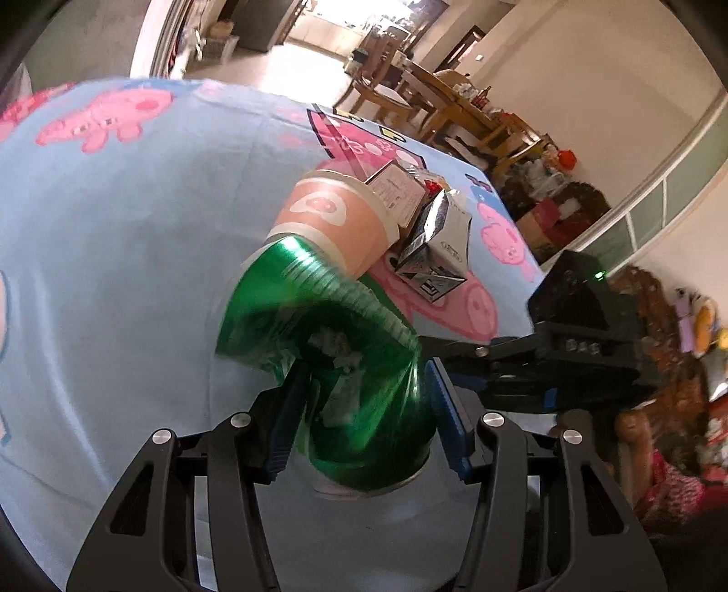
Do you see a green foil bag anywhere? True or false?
True.
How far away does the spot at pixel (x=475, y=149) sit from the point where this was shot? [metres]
1.869 m.
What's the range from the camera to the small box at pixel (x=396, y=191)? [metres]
0.261 m.
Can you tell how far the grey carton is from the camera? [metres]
0.209 m.
